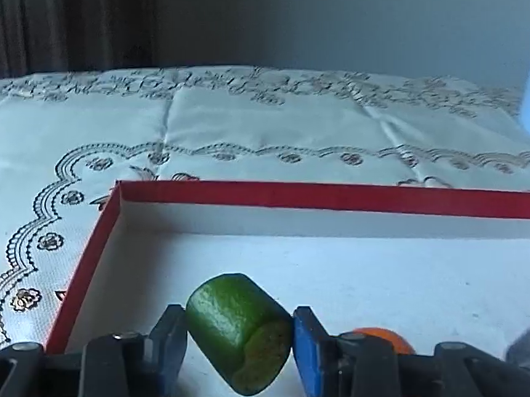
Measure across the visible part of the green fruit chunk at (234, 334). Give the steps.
True size ~ 2.9 cm
Endpoints: (208, 361), (271, 298)
Apparent size = sqrt((271 - 208)**2 + (361 - 298)**2) = 89 px
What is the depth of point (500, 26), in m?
0.937
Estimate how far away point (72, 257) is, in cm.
25.6
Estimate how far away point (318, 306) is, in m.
0.227
